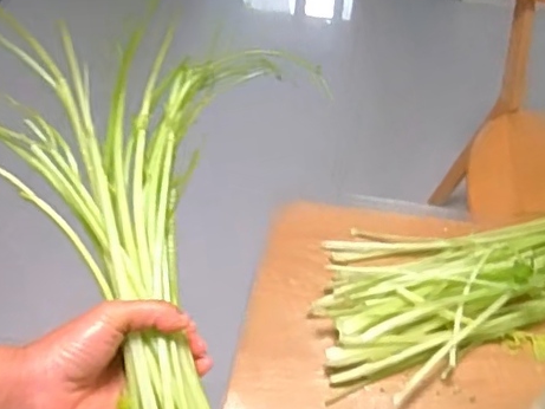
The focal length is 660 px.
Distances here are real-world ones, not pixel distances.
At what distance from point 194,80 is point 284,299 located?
0.858 feet

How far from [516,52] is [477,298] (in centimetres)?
75.3

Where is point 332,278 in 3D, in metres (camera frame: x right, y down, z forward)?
(0.062, 0.075, 0.678)

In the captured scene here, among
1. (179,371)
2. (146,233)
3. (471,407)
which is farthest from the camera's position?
(471,407)

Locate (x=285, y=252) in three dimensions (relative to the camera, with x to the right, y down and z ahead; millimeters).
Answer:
(14, 52, 727)

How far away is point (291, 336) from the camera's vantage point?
0.657 meters

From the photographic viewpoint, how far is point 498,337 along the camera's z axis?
65.7 centimetres

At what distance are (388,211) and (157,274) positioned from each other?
0.340 m

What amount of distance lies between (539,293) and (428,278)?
0.363 feet

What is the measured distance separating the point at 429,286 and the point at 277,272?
0.162 meters

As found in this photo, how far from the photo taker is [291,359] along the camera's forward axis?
0.643 metres

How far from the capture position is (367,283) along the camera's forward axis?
0.662 meters

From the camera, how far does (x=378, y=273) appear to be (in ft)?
2.170

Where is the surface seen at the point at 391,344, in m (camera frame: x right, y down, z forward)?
(0.111, 0.131, 0.621)

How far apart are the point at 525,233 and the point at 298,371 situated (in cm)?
29.1

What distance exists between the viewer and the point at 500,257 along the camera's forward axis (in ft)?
2.224

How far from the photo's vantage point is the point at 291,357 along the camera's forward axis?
2.112 feet

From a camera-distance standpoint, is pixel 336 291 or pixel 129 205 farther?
pixel 336 291

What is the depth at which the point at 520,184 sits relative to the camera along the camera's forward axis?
128.1 cm

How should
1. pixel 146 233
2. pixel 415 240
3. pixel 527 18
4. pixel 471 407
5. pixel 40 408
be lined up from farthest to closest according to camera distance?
1. pixel 527 18
2. pixel 415 240
3. pixel 471 407
4. pixel 146 233
5. pixel 40 408

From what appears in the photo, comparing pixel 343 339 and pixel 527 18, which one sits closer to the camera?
pixel 343 339

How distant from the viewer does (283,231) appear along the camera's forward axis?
2.432 ft

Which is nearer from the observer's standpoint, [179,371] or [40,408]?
[40,408]
